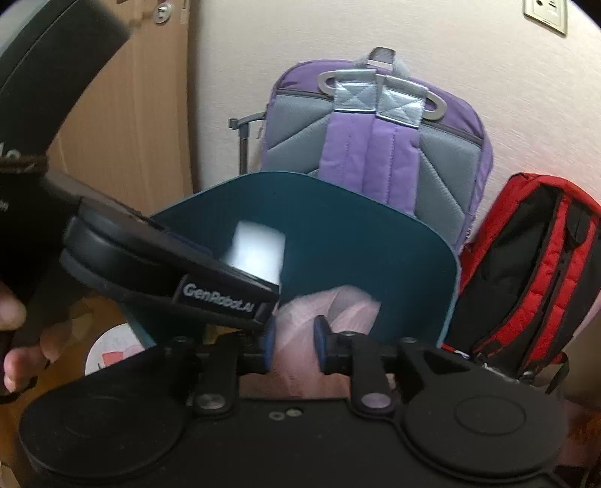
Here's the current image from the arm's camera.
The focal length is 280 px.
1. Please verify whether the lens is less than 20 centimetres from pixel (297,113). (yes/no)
No.
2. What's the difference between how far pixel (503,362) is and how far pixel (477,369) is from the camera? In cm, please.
30.2 centimetres.
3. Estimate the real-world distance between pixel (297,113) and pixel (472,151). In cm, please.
21.6 centimetres.
